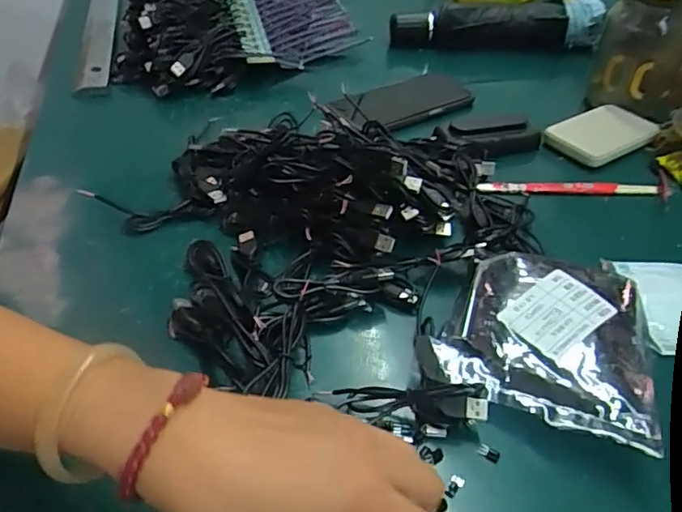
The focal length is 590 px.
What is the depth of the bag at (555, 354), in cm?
39.4
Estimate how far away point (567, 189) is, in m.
0.554
